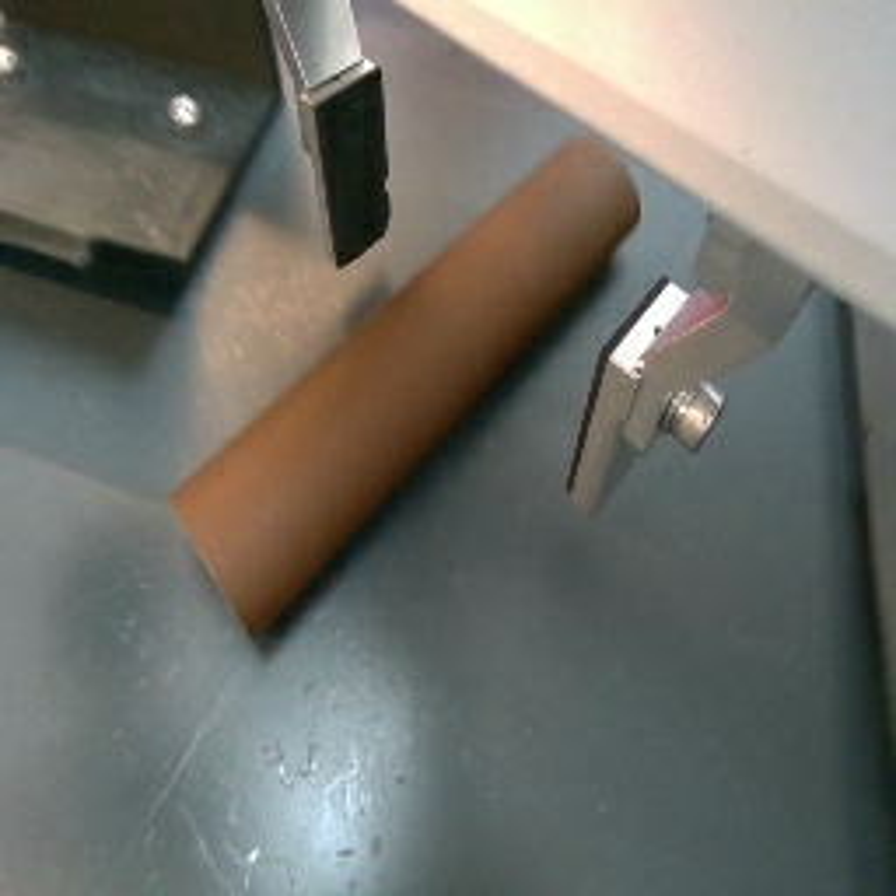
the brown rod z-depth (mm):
123
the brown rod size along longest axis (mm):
146
